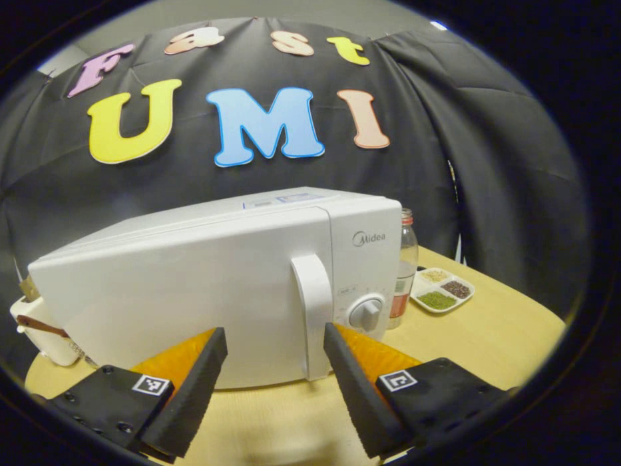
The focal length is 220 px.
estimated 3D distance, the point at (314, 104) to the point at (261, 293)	0.762m.
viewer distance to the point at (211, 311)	0.156m.
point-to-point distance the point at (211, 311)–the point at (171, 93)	0.754m.
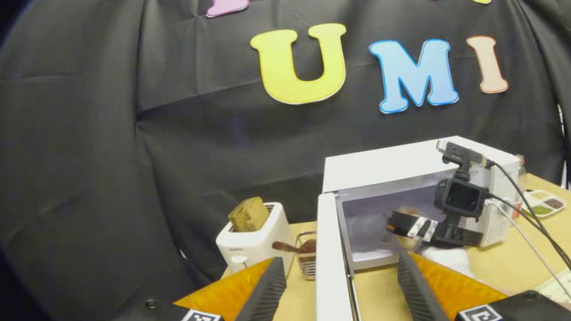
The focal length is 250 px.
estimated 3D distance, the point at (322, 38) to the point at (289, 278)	0.911m.
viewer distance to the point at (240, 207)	0.604m.
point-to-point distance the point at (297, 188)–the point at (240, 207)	0.307m.
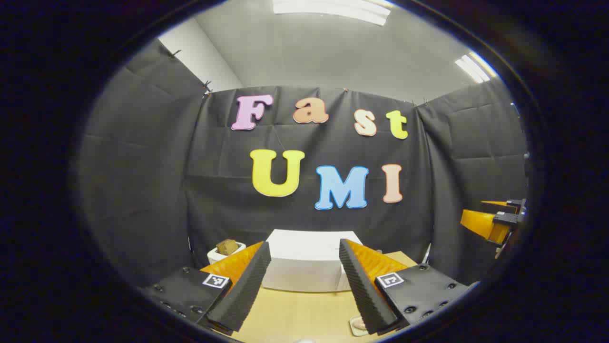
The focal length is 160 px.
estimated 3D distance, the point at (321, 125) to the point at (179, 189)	1.140m.
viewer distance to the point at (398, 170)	1.025m.
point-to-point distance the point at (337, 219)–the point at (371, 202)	0.283m.
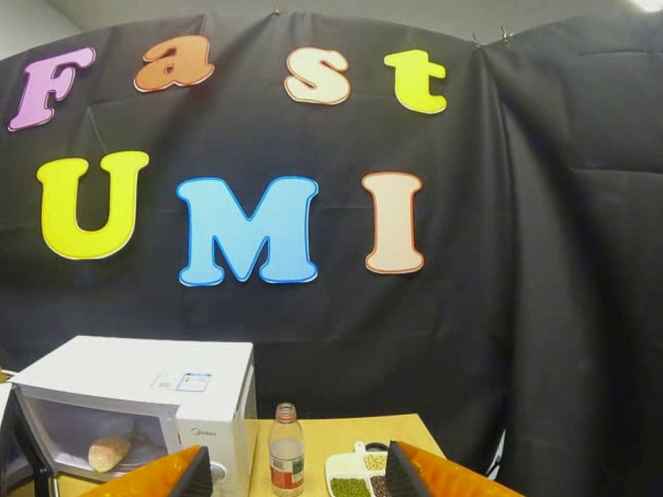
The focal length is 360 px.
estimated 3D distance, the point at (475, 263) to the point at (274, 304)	0.584m.
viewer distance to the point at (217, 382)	0.484m.
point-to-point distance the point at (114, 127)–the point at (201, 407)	0.845m.
